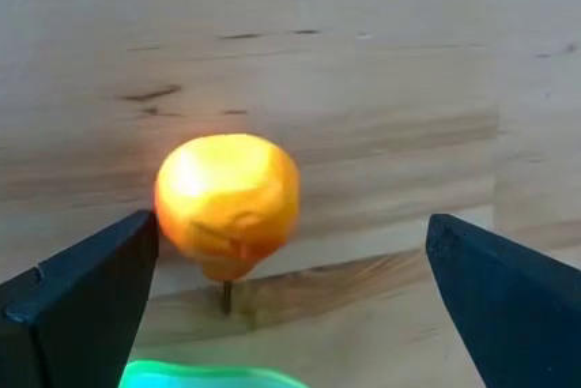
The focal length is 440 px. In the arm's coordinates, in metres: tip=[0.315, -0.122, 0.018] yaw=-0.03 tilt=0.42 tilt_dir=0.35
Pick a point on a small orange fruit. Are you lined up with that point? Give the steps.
Small orange fruit: pixel (225, 208)
Where the gripper would land: (276, 225)
Error right in the image ≈ -0.021 m
Error up in the image ≈ 0.013 m
Image right, in the arm's axes = (cos(yaw), sin(yaw)) = (cos(-0.03), sin(-0.03)) = (1.000, -0.030)
Image up, in the arm's axes = (-sin(yaw), cos(yaw)) = (0.030, 1.000)
Move = error right * image right + error up * image up = -0.021 * (1.000, -0.030) + 0.013 * (0.030, 1.000) = (-0.021, 0.014) m
Target = tip + move = (0.315, -0.122) + (-0.021, 0.014) = (0.294, -0.108) m
Distance to move = sqrt((-0.021)^2 + 0.014^2) = 0.025 m
Lined up (within 0.02 m)? 0.025 >= 0.02, so no
